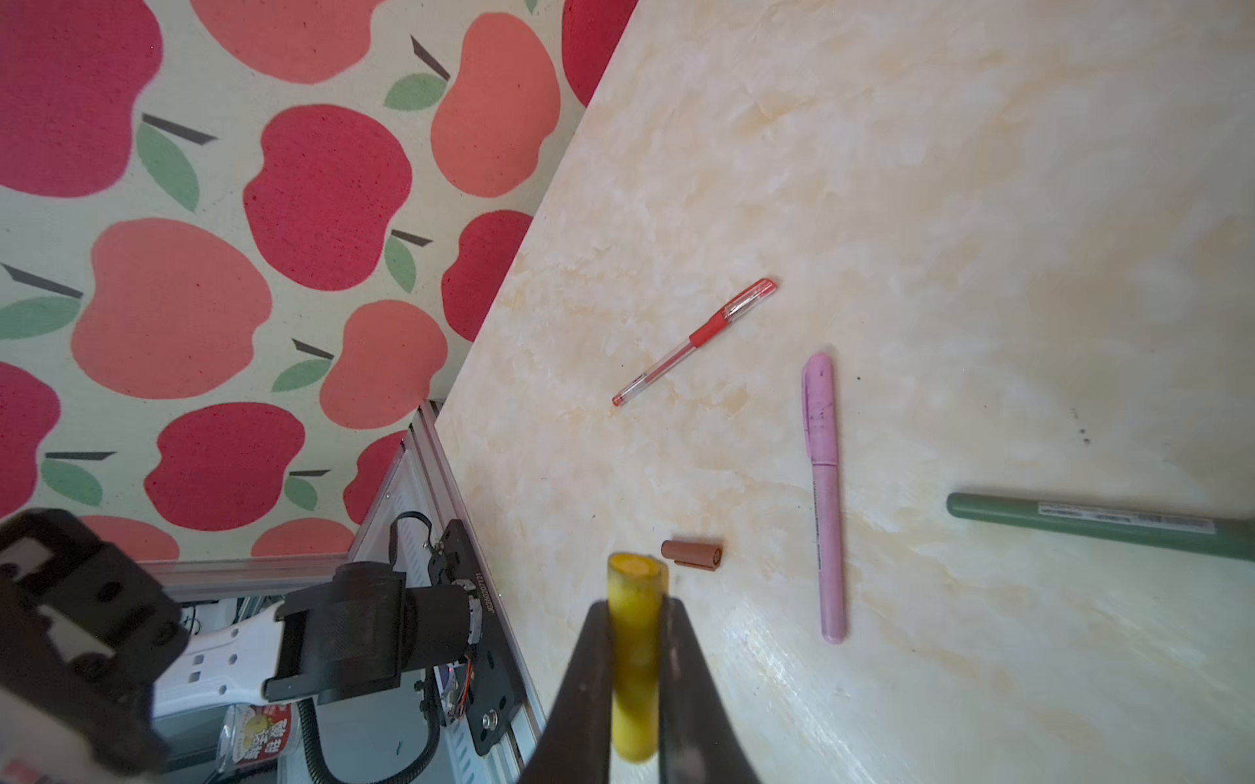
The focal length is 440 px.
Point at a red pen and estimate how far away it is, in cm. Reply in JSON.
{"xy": [765, 287], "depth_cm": 28.8}
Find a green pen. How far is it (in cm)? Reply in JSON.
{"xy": [1030, 513], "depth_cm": 17.7}
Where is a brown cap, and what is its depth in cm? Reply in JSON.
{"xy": [690, 553], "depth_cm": 27.7}
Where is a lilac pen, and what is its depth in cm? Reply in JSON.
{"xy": [817, 377], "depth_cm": 24.5}
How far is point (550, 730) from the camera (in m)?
0.06
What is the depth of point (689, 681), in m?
0.07
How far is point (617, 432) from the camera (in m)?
0.36
